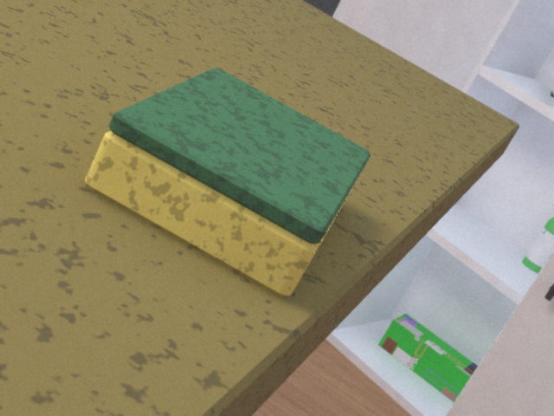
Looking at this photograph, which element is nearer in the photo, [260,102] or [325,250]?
[325,250]

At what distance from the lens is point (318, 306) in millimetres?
294

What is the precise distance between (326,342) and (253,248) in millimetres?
1679

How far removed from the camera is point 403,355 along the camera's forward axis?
77.56 inches

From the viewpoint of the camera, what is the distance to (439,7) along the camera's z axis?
5.435 ft

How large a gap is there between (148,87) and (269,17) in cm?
29.2

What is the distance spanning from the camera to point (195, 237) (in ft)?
0.936

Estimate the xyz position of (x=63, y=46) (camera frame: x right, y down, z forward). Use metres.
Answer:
(-0.089, -0.067, 0.403)

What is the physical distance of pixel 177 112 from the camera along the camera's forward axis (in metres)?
0.309

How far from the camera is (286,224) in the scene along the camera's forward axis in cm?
27.8

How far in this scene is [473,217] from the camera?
2.007m

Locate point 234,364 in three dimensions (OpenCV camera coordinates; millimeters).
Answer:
(-11, 39, 240)

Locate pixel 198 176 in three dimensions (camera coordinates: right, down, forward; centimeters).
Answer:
(-2.3, -0.9, 28.0)

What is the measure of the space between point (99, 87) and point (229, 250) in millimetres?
125

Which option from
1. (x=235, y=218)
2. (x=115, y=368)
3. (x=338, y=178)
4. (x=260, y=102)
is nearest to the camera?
(x=115, y=368)

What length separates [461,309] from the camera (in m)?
2.038

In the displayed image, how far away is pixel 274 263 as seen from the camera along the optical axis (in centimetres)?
28.2

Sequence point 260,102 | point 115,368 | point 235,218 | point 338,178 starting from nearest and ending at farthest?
point 115,368 < point 235,218 < point 338,178 < point 260,102

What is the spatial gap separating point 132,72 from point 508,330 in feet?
4.203

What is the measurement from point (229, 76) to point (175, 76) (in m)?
0.068

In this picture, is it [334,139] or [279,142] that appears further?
[334,139]

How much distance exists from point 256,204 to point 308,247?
2.0 cm

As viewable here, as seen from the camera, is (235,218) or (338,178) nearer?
(235,218)
